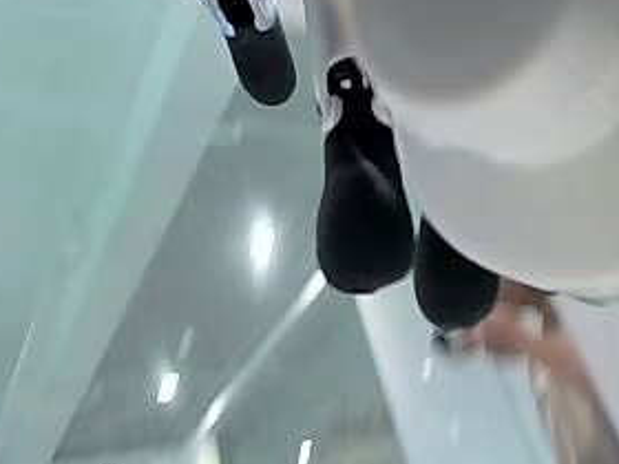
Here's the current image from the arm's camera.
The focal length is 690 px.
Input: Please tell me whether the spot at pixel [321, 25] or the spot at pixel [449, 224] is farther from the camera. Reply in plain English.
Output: My answer is the spot at pixel [321, 25].
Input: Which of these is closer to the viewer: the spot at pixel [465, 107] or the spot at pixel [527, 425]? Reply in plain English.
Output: The spot at pixel [465, 107], it seems.
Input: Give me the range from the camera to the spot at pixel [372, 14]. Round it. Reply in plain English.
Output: Around 6 centimetres.
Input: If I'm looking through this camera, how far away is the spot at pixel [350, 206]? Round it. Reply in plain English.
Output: About 13 centimetres from the camera.
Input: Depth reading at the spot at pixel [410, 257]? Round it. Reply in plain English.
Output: Roughly 13 centimetres.
